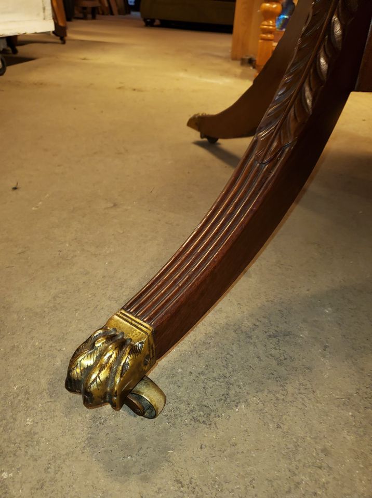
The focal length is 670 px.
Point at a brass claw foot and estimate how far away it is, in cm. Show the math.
Pixel: (117, 368)
Edges: (107, 321), (135, 412)
Size in pixels = √((135 − 107)² + (412 − 321)²) = 95 px
Physical size ≈ 6.9 cm
Depth = focal length × physical size ÷ size in pixels = 670 × 6.9 ÷ 95 = 48.7 cm
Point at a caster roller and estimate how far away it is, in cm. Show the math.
Pixel: (146, 399)
Edges: (139, 381), (154, 417)
Size in pixels = √((154 − 139)² + (417 − 381)²) = 39 px
Physical size ≈ 3.0 cm
Depth = focal length × physical size ÷ size in pixels = 670 × 3.0 ÷ 39 = 51.5 cm
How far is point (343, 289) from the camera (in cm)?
70.0
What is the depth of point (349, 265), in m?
0.745
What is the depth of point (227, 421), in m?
0.533
